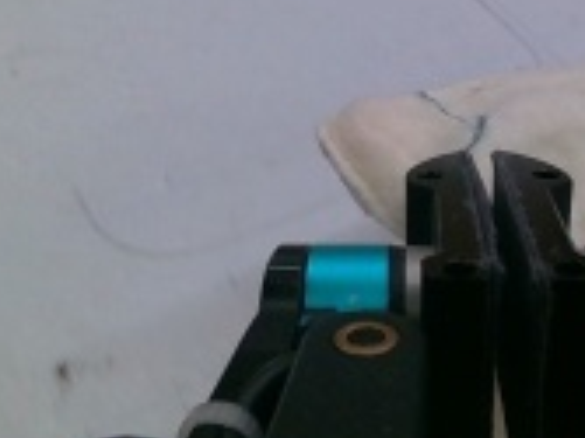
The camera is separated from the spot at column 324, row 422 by 6 centimetres.
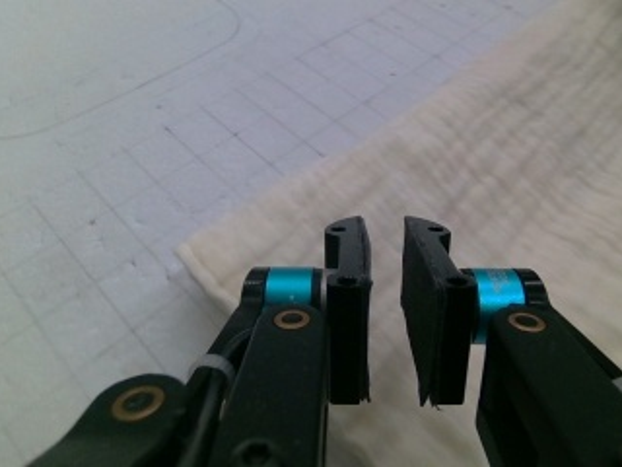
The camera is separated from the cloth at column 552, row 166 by 18 centimetres.
